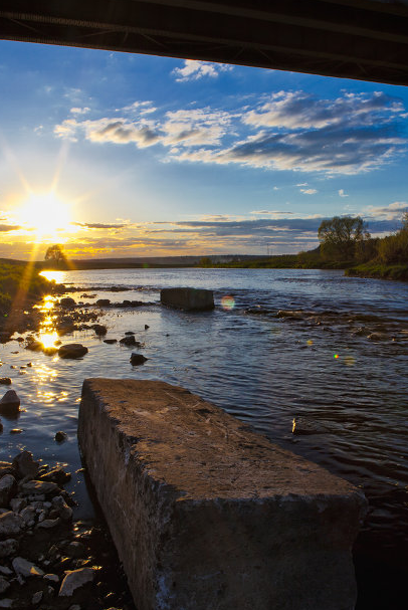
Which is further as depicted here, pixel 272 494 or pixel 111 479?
pixel 111 479

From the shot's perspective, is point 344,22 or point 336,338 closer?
point 336,338

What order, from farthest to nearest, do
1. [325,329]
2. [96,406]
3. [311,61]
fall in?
1. [311,61]
2. [325,329]
3. [96,406]

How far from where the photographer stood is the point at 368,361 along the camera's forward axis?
921 centimetres

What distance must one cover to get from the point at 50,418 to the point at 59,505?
2.43 m

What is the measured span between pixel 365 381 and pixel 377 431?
252 centimetres

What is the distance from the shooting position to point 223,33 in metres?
19.7

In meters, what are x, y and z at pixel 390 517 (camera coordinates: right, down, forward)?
(1.45, 1.65, 3.36)

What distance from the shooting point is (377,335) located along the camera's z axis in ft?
41.2

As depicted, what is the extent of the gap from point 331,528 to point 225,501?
633 mm

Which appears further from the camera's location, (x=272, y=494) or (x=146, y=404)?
(x=146, y=404)

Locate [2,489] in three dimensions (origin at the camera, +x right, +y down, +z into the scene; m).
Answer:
(-1.60, 1.47, 3.59)

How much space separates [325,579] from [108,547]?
4.84ft

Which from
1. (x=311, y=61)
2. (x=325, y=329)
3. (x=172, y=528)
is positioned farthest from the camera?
(x=311, y=61)

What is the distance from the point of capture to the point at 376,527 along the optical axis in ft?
10.7

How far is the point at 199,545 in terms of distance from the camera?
2.12 metres

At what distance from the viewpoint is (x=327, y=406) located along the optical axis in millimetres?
6193

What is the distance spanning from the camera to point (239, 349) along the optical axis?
10.9 m

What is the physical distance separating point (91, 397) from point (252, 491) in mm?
2441

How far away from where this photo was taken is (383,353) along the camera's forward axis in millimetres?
10065

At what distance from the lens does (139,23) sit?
18.4 metres

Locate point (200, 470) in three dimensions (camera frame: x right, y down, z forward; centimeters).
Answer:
(-2, 98, 261)

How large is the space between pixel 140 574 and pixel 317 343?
388 inches
